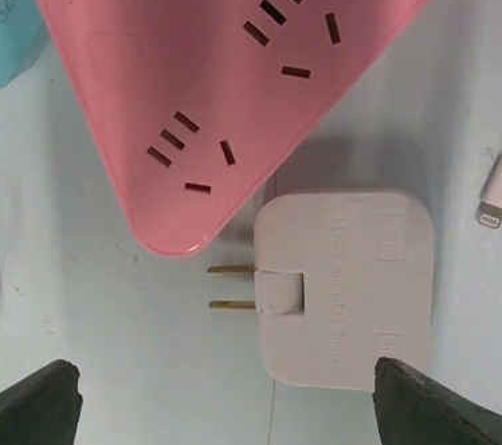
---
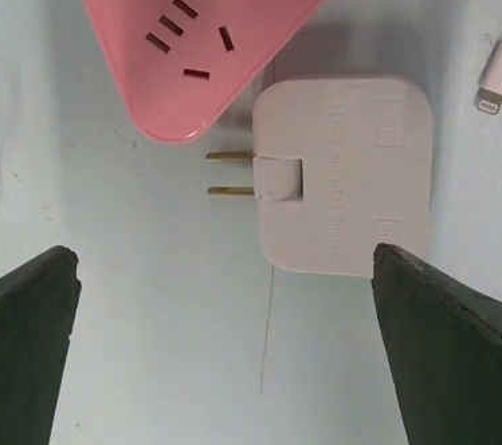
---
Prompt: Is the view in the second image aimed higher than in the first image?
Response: no

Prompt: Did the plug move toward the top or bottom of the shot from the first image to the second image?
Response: top

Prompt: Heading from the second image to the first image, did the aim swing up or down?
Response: up

